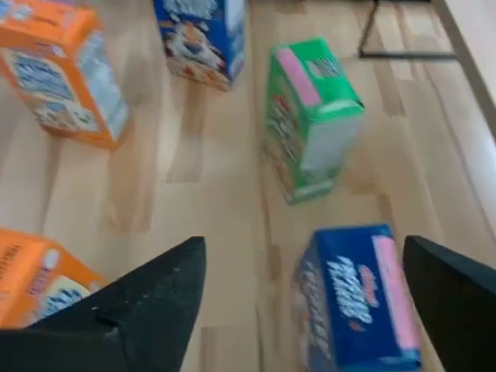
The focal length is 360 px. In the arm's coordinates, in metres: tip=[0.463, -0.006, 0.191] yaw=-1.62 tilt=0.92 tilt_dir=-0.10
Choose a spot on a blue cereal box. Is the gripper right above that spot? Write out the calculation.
Blue cereal box: pixel (353, 310)
Where the gripper would land: (278, 350)
Gap right in the picture ~ 0.028 m
Gap up in the picture ~ -0.001 m
Picture right, in the arm's axes = (cos(yaw), sin(yaw)) = (cos(-1.62), sin(-1.62)) = (-0.049, -0.999)
Picture up, in the arm's axes = (-sin(yaw), cos(yaw)) = (0.999, -0.049)
Move = gap right * picture right + gap up * picture up = 0.028 * (-0.049, -0.999) + (-0.001) * (0.999, -0.049) = (-0.002, -0.028) m
Goal = tip + move = (0.463, -0.006) + (-0.002, -0.028) = (0.461, -0.034) m
Length of the move = sqrt((-0.002)**2 + (-0.028)**2) = 0.028 m
Lined up (within 0.02 m)? 0.028 >= 0.02, so no
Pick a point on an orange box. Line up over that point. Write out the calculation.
Orange box: pixel (37, 34)
Where the gripper would land: (278, 350)
Gap right in the picture ~ -0.170 m
Gap up in the picture ~ 0.172 m
Picture right, in the arm's axes = (cos(yaw), sin(yaw)) = (cos(-1.62), sin(-1.62)) = (-0.049, -0.999)
Picture up, in the arm's axes = (-sin(yaw), cos(yaw)) = (0.999, -0.049)
Move = gap right * picture right + gap up * picture up = -0.170 * (-0.049, -0.999) + 0.172 * (0.999, -0.049) = (0.180, 0.161) m
Goal = tip + move = (0.463, -0.006) + (0.180, 0.161) = (0.643, 0.155) m
Length of the move = sqrt(0.180**2 + 0.161**2) = 0.241 m
Lined up already (within 0.02 m)? 0.241 >= 0.02, so no
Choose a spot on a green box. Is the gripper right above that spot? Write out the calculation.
Green box: pixel (315, 109)
Where the gripper would land: (278, 350)
Gap right in the picture ~ 0.015 m
Gap up in the picture ~ 0.122 m
Picture right, in the arm's axes = (cos(yaw), sin(yaw)) = (cos(-1.62), sin(-1.62)) = (-0.049, -0.999)
Picture up, in the arm's axes = (-sin(yaw), cos(yaw)) = (0.999, -0.049)
Move = gap right * picture right + gap up * picture up = 0.015 * (-0.049, -0.999) + 0.122 * (0.999, -0.049) = (0.121, -0.021) m
Goal = tip + move = (0.463, -0.006) + (0.121, -0.021) = (0.584, -0.027) m
Length of the move = sqrt(0.121**2 + (-0.021)**2) = 0.123 m
Lined up (within 0.02 m)? 0.123 >= 0.02, so no
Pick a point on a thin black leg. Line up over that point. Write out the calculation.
Thin black leg: pixel (406, 55)
Where the gripper would land: (278, 350)
Gap right in the picture ~ 0.158 m
Gap up in the picture ~ 0.340 m
Picture right, in the arm's axes = (cos(yaw), sin(yaw)) = (cos(-1.62), sin(-1.62)) = (-0.049, -0.999)
Picture up, in the arm's axes = (-sin(yaw), cos(yaw)) = (0.999, -0.049)
Move = gap right * picture right + gap up * picture up = 0.158 * (-0.049, -0.999) + 0.340 * (0.999, -0.049) = (0.332, -0.175) m
Goal = tip + move = (0.463, -0.006) + (0.332, -0.175) = (0.795, -0.181) m
Length of the move = sqrt(0.332**2 + (-0.175)**2) = 0.375 m
Lined up already (within 0.02 m)? 0.375 >= 0.02, so no
